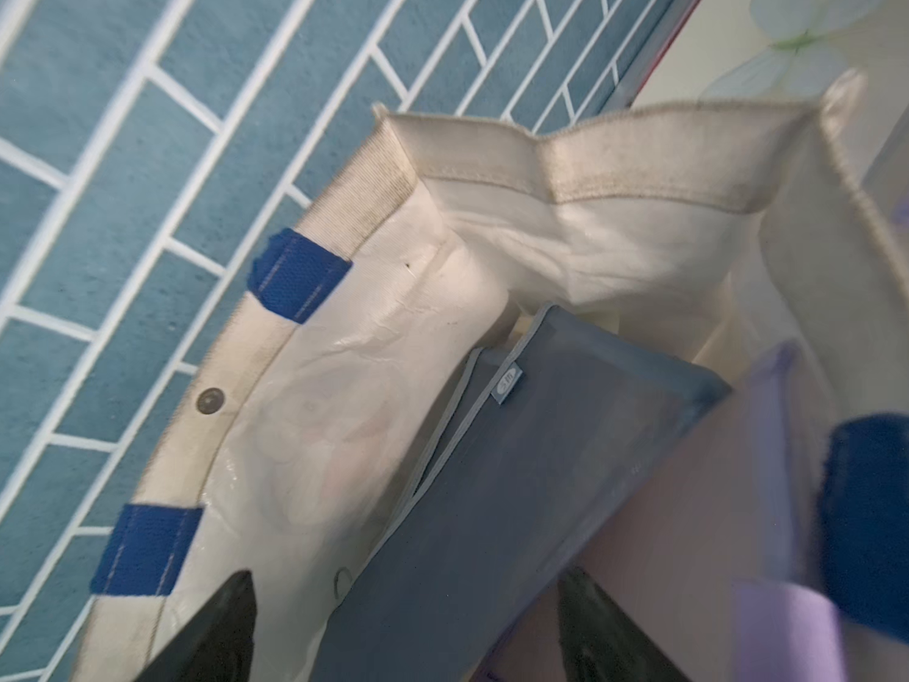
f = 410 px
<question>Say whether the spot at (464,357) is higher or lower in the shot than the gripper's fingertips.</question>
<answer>higher</answer>
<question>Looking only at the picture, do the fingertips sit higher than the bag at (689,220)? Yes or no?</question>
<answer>no</answer>
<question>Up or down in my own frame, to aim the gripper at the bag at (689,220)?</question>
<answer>up</answer>
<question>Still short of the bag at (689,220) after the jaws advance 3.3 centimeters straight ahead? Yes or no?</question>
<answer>yes</answer>
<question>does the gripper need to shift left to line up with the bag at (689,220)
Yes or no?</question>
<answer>no</answer>
